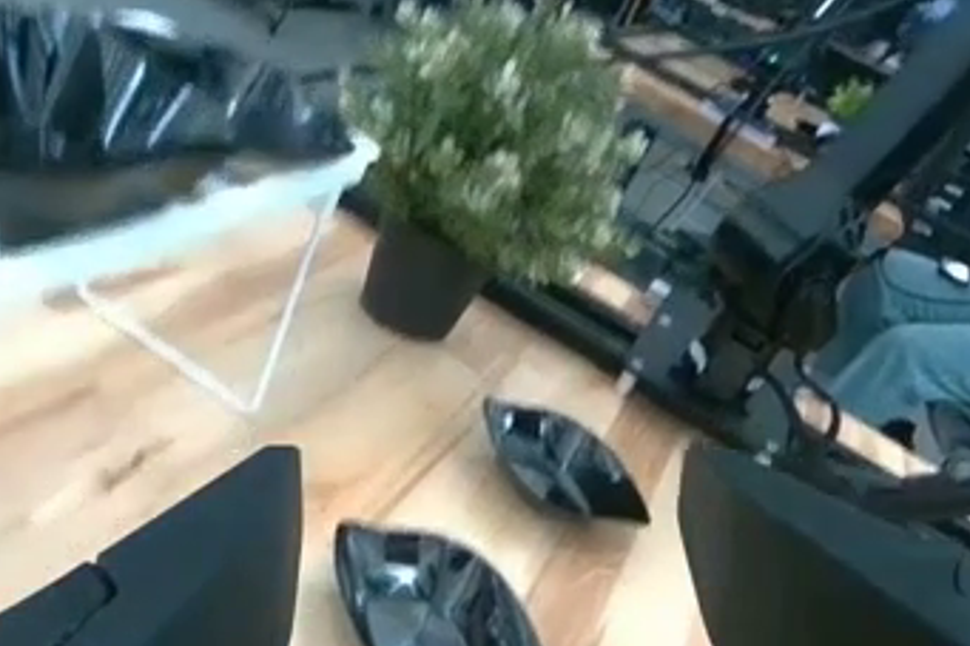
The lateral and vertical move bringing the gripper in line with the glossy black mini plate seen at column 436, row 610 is 0.00 meters to the left and 0.18 meters down.
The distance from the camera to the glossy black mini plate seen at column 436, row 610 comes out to 0.38 meters.
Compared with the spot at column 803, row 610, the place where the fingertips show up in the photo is higher.
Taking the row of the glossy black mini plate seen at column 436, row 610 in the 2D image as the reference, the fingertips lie above it.
